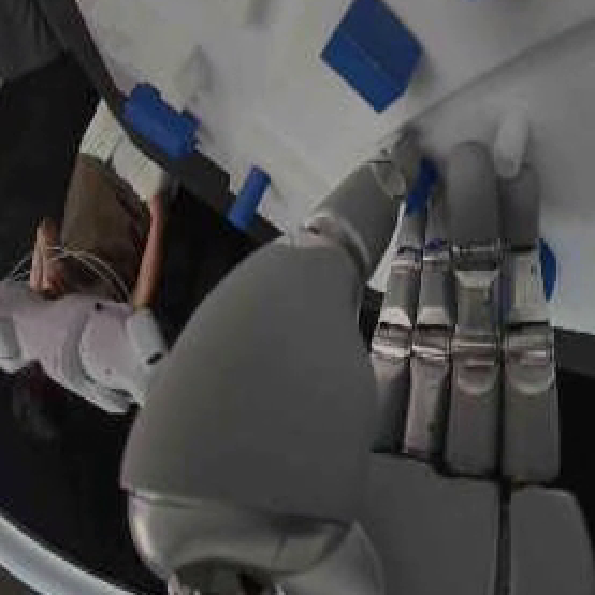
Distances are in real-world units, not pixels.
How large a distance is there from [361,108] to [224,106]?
0.375 ft

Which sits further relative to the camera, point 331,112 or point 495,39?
point 331,112

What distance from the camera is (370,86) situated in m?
0.062

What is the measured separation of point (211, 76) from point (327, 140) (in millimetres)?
79

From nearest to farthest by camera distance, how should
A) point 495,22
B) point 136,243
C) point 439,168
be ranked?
point 495,22
point 439,168
point 136,243

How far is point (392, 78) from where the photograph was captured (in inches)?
2.25

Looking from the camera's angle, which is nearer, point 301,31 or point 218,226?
point 301,31

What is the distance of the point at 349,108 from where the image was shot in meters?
0.103

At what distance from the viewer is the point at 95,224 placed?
806 mm

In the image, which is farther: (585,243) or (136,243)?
(136,243)

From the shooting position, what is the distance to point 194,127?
22.6 cm

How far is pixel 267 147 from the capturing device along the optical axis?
178 millimetres

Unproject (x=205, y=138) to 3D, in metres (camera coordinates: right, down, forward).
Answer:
(-0.088, -0.116, 0.250)

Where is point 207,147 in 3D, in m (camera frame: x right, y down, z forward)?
(-0.091, -0.116, 0.267)

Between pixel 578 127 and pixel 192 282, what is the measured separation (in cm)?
104.3

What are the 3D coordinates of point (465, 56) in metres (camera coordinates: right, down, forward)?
(0.040, -0.048, 0.054)

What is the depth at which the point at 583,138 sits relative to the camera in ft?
0.166

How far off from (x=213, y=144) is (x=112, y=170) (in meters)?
0.873

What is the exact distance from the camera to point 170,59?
13.1cm

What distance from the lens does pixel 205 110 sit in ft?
0.649

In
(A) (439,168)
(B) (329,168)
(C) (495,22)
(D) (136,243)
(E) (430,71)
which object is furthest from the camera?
(D) (136,243)

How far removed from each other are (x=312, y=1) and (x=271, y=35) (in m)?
0.034

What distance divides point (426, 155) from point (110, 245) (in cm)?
100.7
